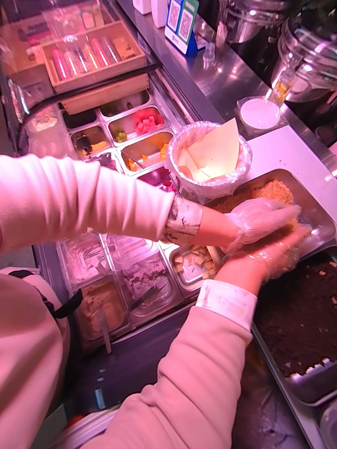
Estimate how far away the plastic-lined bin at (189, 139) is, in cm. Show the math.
Endpoints: (178, 131), (238, 186)
Real span ≈ 19.2 cm
Span in pixels = √((238 - 178)² + (186 - 131)²) = 81 px
Focal length ≈ 160 px
Depth = focal length × real span / span in pixels = 160 × 19.2 / 81 = 37.9 cm
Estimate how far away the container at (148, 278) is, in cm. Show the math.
Endpoints: (124, 302), (173, 277)
Real span ≈ 19.1 cm
Span in pixels = √((173 - 124)² + (302 - 277)²) = 55 px
Depth = focal length × real span / span in pixels = 160 × 19.1 / 55 = 55.6 cm
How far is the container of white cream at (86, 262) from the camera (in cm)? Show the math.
Endpoints: (56, 243), (72, 293)
Real span ≈ 19.3 cm
Span in pixels = √((72 - 56)² + (293 - 243)²) = 52 px
Depth = focal length × real span / span in pixels = 160 × 19.3 / 52 = 59.4 cm
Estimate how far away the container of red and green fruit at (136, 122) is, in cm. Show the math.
Endpoints: (111, 135), (161, 115)
Real span ≈ 25.9 cm
Span in pixels = √((161 - 111)² + (135 - 115)²) = 54 px
Depth = focal length × real span / span in pixels = 160 × 25.9 / 54 = 76.7 cm
